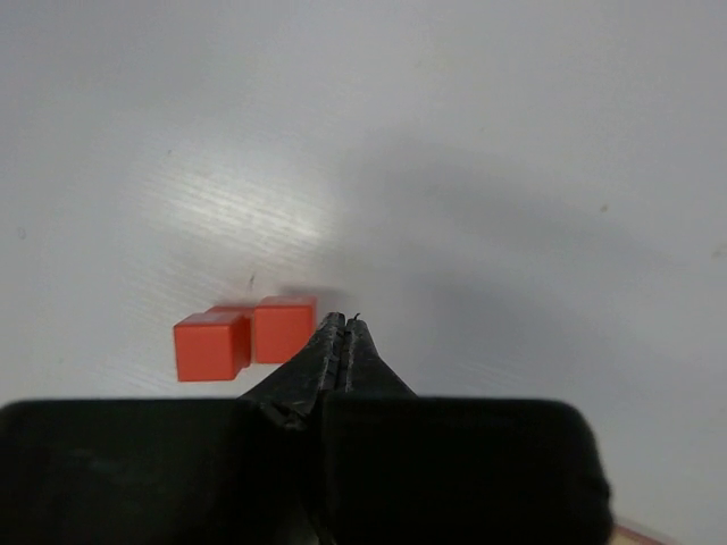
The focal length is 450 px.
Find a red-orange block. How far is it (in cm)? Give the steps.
Position in the image: (210, 340)
Edge pixels: (212, 311), (212, 379)
Span in the image = 379 − 311 = 68 px
Actual span ≈ 3.6 cm
Distance from the camera = focal length × actual span / span in the image = 450 × 3.6 / 68 = 23.8 cm
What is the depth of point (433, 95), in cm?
26.6
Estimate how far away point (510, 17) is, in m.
0.262
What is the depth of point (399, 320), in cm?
28.3
